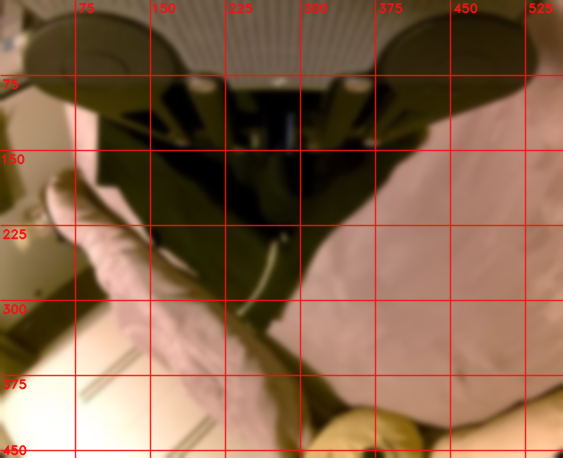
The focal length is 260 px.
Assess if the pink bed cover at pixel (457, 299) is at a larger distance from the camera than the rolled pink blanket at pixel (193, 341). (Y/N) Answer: N
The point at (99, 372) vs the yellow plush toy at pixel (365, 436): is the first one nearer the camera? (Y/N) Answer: N
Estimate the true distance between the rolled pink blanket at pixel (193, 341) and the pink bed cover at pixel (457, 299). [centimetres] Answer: 51.4 centimetres
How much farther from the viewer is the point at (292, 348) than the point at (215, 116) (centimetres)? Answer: 40.8 centimetres
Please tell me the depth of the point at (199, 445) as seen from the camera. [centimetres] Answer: 137.3 centimetres
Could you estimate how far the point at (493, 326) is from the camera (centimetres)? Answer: 19.5 centimetres
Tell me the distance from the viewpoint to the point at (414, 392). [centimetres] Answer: 33.7 centimetres
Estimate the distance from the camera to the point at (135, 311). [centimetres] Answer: 97.7 centimetres
